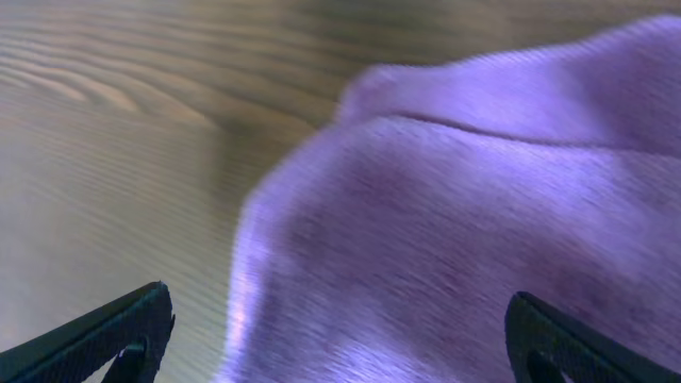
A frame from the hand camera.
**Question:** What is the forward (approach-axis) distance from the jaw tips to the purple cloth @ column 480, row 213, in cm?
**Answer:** 4.8

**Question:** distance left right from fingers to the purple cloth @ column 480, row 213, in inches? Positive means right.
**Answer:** +2.2

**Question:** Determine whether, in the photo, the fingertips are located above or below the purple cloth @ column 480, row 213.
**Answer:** below

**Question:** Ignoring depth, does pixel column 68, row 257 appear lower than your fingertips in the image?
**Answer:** no

